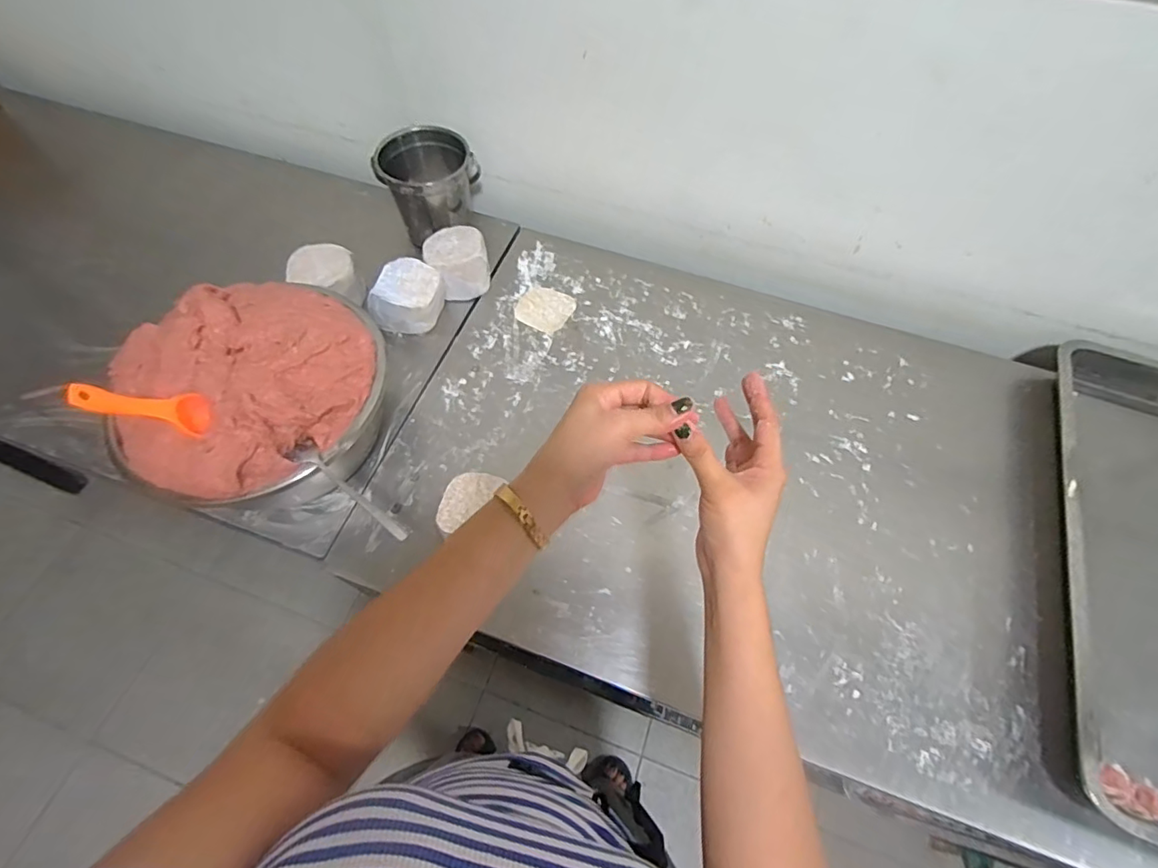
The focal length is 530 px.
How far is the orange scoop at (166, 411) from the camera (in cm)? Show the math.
Opposite edges: (65, 385), (211, 420)
True span: about 13.1 cm
Span in pixels = sqrt((211 - 65)^2 + (420 - 385)^2) = 150 px
Depth = focal length * true span / span in pixels = 530 * 13.1 / 150 = 46.3 cm
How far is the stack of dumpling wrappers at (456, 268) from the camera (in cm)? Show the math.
Opposite edges: (456, 225), (456, 301)
True span: about 11.5 cm
Span in pixels = 301 - 225 = 76 px
Depth = focal length * true span / span in pixels = 530 * 11.5 / 76 = 80.2 cm
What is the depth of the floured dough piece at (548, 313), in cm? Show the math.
Opposite edges: (520, 296), (567, 320)
True span: about 8.0 cm
Span in pixels = sqrt((567 - 520)^2 + (320 - 296)^2) = 53 px
Depth = focal length * true span / span in pixels = 530 * 8.0 / 53 = 80.0 cm
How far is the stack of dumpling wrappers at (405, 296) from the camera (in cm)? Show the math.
Opposite edges: (367, 297), (445, 296)
True span: about 11.2 cm
Span in pixels = sqrt((445 - 367)^2 + (297 - 296)^2) = 78 px
Depth = focal length * true span / span in pixels = 530 * 11.2 / 78 = 76.1 cm
